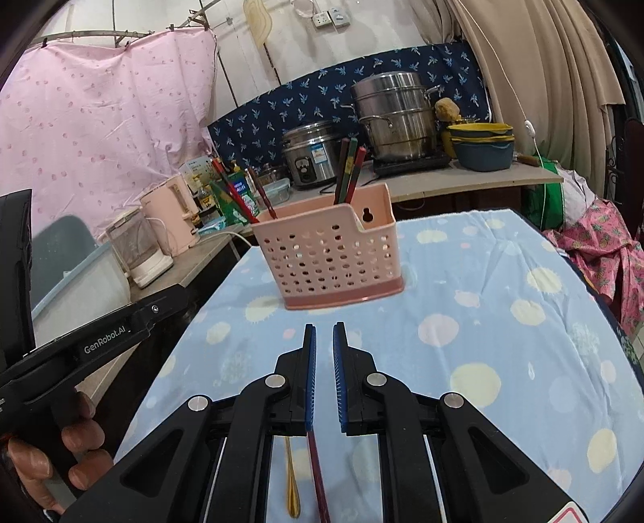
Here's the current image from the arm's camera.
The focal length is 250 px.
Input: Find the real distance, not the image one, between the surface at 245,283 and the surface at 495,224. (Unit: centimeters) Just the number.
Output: 52.4
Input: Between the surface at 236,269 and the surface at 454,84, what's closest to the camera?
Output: surface at 236,269
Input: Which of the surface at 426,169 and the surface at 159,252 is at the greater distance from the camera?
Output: surface at 426,169
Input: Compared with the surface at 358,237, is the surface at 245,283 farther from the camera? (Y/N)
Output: Y
